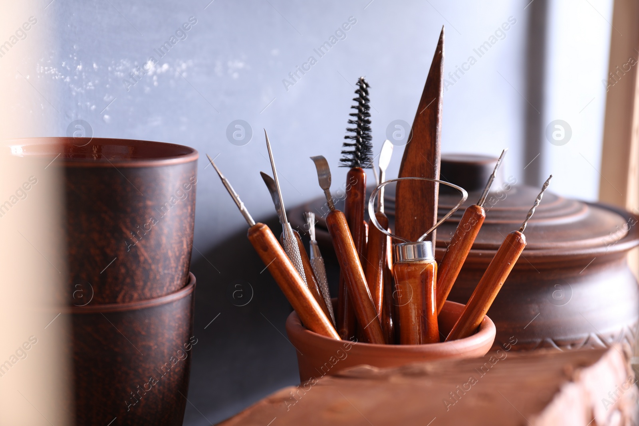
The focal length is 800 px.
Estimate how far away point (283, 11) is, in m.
0.48
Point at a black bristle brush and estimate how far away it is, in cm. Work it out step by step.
Position in the image: (354, 195)
Endpoints: (345, 339), (362, 76)
Span in pixels = sqrt((362 - 345)**2 + (339 - 76)**2) = 264 px
Real span ~ 12.8 cm
Depth = focal length * real span / span in pixels = 800 * 12.8 / 264 = 38.8 cm
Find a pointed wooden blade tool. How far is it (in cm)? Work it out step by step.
Position in the image: (421, 157)
Endpoints: (410, 239), (443, 26)
Span in pixels = sqrt((443 - 410)**2 + (239 - 26)**2) = 216 px
Real span ~ 10.3 cm
Depth = focal length * real span / span in pixels = 800 * 10.3 / 216 = 38.1 cm
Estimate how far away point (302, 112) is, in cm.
51.0
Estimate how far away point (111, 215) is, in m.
0.32
